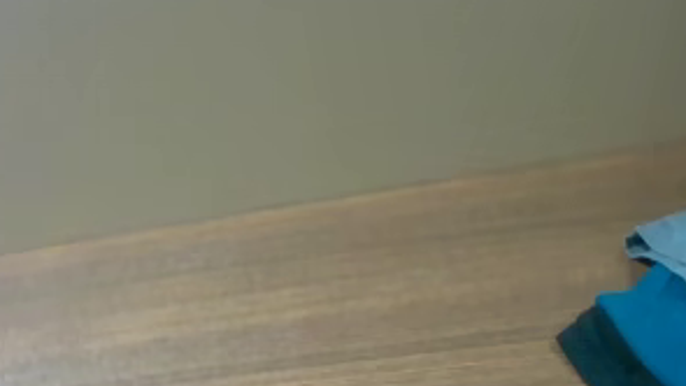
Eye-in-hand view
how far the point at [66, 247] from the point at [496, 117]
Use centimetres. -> 38.9 cm
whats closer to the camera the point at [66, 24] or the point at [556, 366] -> the point at [556, 366]
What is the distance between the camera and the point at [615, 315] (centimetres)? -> 37.1 cm
